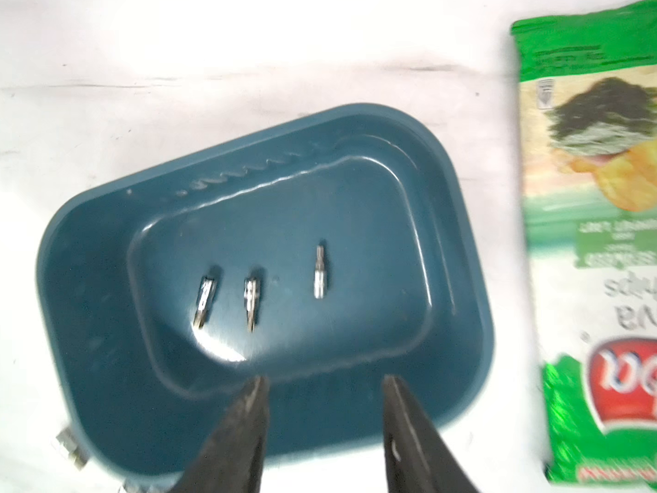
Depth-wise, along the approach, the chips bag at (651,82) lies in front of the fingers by 13.4 cm.
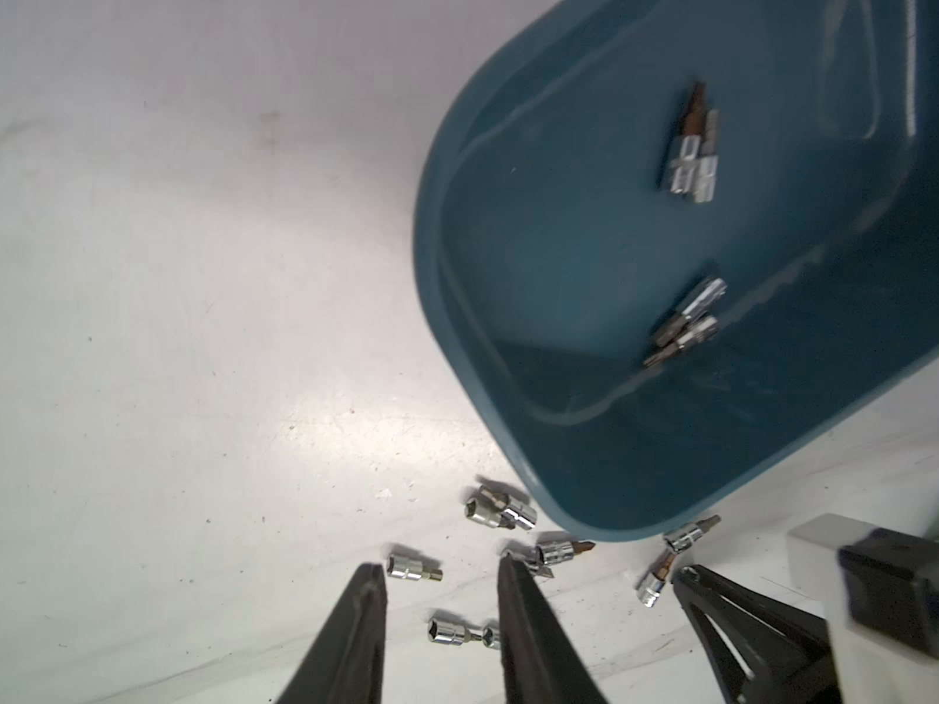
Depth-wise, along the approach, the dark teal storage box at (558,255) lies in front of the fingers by 11.0 cm.
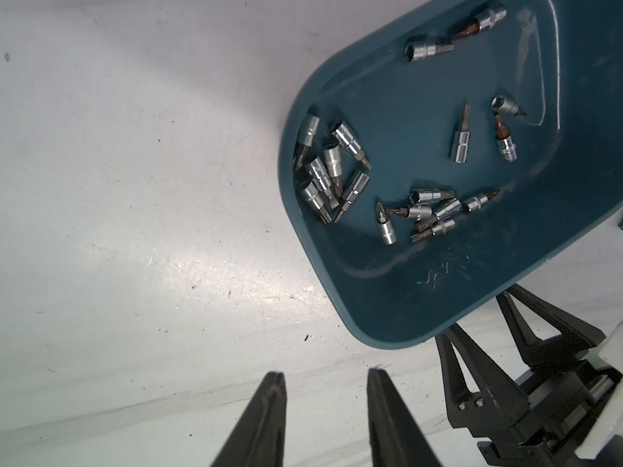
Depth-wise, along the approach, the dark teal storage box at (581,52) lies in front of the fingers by 16.7 cm.
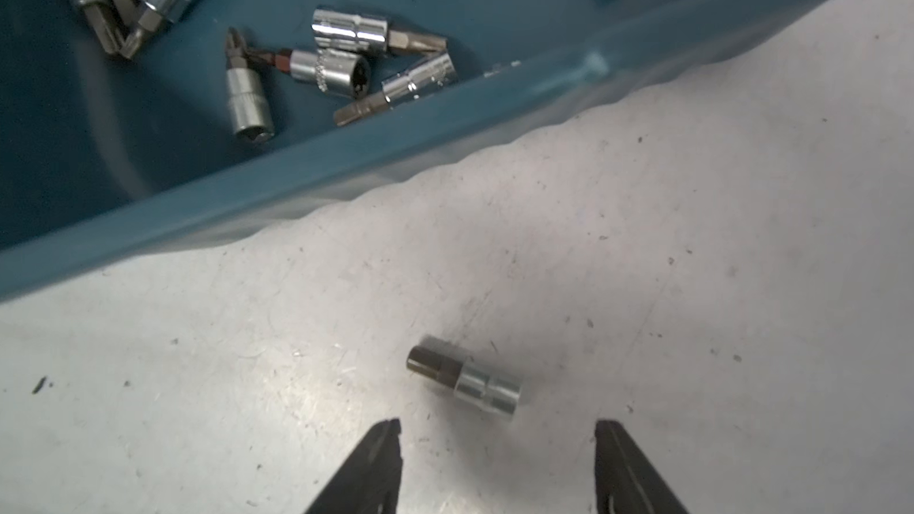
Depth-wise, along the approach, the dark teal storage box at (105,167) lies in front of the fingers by 4.7 cm.
